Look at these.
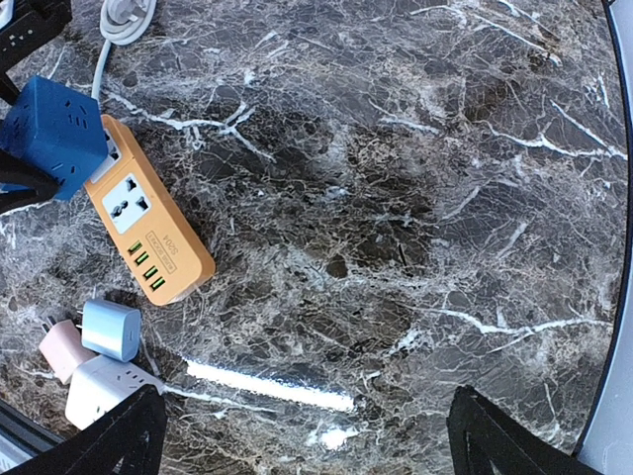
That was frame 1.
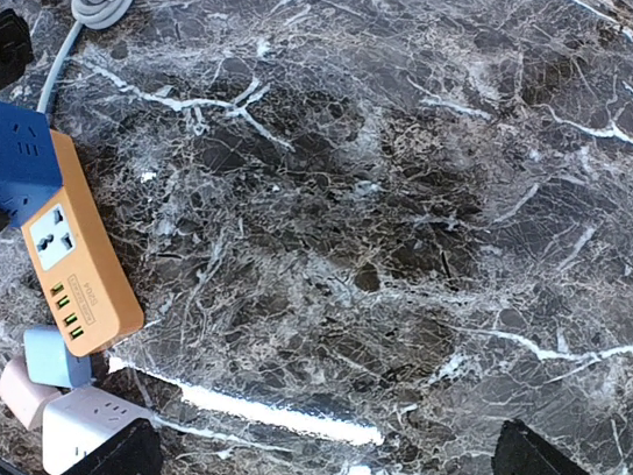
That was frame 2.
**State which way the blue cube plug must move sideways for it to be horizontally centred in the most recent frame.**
Right

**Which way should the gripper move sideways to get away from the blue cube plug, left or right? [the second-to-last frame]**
Right

